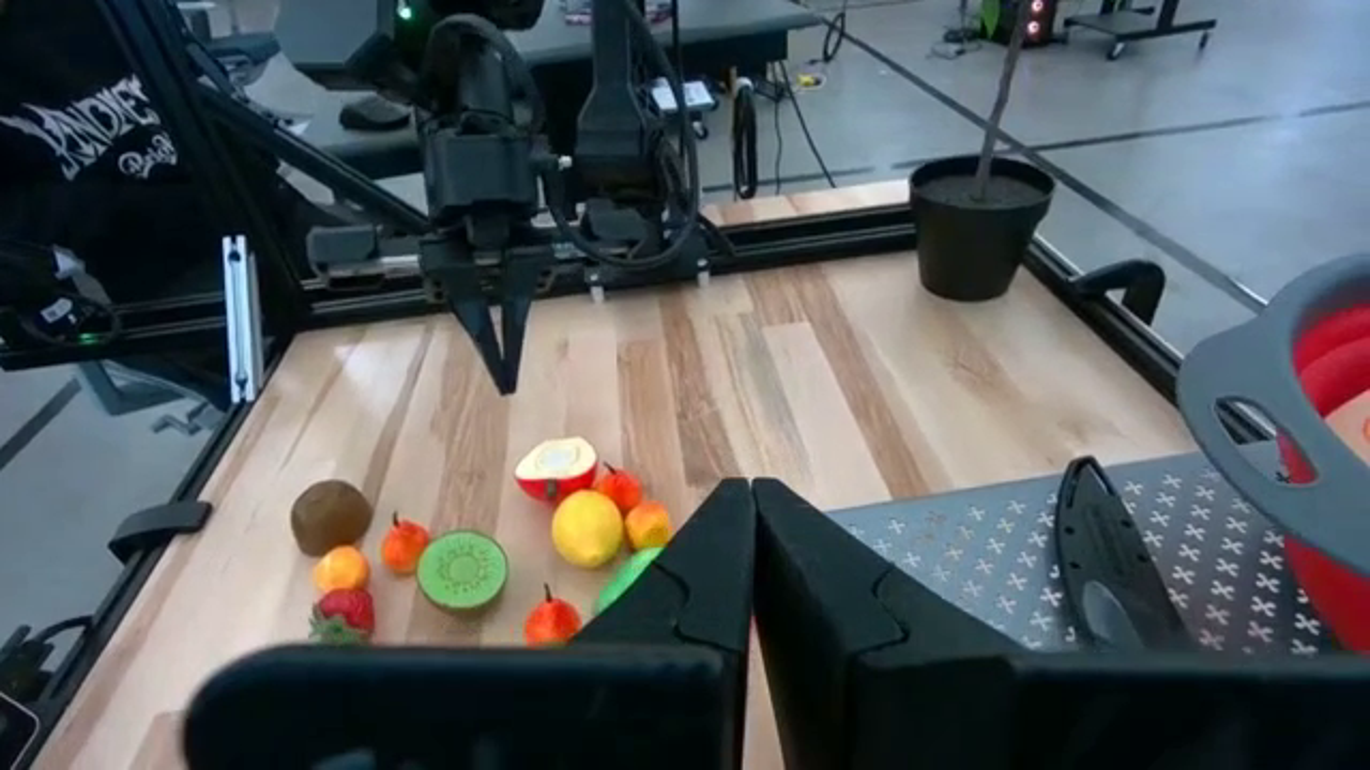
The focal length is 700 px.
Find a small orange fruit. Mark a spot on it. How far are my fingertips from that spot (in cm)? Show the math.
Where the fingertips would meet: pixel (752, 506), depth: about 10.9 cm
Small orange fruit: pixel (339, 570), depth: about 41.7 cm
Forward = object depth - fingertip depth = 41.7 - 10.9 = 30.8 cm
Right of the fingertips: about -21.9 cm
Down from the fingertips: about 9.1 cm
Distance = sqrt(forward^2 + right^2 + down^2) = sqrt(30.8^2 + (-21.9)^2 + 9.1^2) = 38.9 cm
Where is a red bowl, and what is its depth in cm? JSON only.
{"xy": [1334, 343], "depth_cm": 23.7}
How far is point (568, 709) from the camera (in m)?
0.04
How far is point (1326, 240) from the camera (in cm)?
235.0
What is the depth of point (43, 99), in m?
0.93
